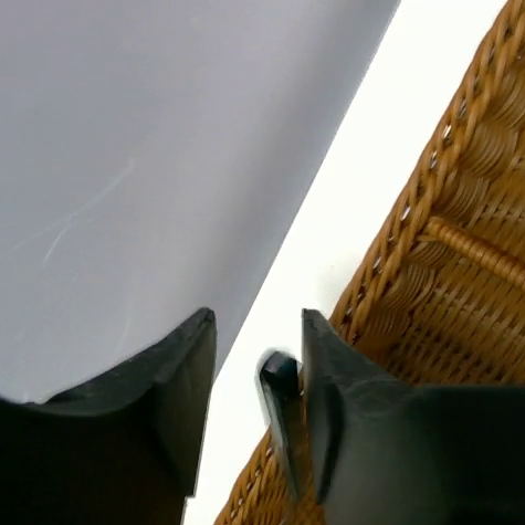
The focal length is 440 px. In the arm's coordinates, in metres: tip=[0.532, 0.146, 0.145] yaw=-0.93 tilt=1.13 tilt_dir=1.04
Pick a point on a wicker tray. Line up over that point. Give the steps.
Wicker tray: at (489, 248)
Going straight down, the gripper lands at: (368, 316)
Error right in the image ≈ 0.058 m
Error up in the image ≈ 0.027 m
Image right, in the arm's axes = (cos(yaw), sin(yaw)) = (cos(-0.93), sin(-0.93)) = (0.598, -0.802)
Image up, in the arm's axes = (-sin(yaw), cos(yaw)) = (0.802, 0.598)
Move = error right × image right + error up × image up = 0.058 × (0.598, -0.802) + 0.027 × (0.802, 0.598) = (0.056, -0.030) m
Target = tip + move = (0.532, 0.146) + (0.056, -0.030) = (0.588, 0.116) m
Distance to move = √(0.056² + (-0.030)²) = 0.064 m
Lined up to begin with (within 0.02 m)? 0.064 ≥ 0.02, so no
